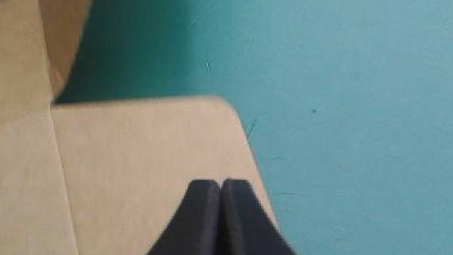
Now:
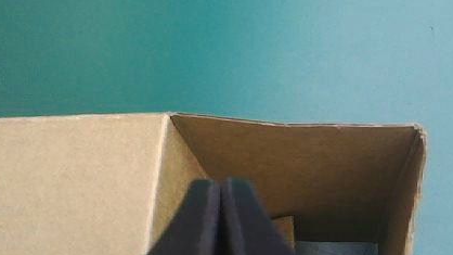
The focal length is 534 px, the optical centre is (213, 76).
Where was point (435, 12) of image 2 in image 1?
out of view
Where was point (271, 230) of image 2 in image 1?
on the gripper
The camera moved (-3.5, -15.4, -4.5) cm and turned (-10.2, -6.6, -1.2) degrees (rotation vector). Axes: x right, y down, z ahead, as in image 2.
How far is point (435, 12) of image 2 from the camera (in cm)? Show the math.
Same point in image 1: out of view, so can't triangulate
Estimated depth ≈ 42.5 cm
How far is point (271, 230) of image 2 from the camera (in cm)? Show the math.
Same point in image 1: it moves with the camera, so can't triangulate
Estimated depth ≈ 9.5 cm
